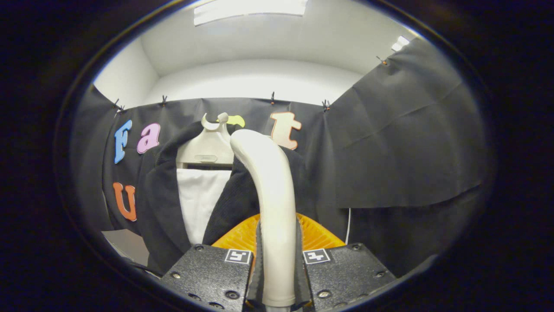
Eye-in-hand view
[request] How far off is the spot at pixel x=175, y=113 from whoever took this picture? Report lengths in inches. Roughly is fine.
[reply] About 26 inches
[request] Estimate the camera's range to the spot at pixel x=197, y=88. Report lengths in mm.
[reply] About 1017 millimetres
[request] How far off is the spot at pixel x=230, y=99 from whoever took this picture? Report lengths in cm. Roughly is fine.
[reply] About 79 centimetres
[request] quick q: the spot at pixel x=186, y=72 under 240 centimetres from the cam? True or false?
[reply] True
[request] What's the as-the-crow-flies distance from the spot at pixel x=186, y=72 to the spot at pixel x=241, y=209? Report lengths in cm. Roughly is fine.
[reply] About 192 centimetres
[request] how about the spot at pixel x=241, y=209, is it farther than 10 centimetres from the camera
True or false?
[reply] True
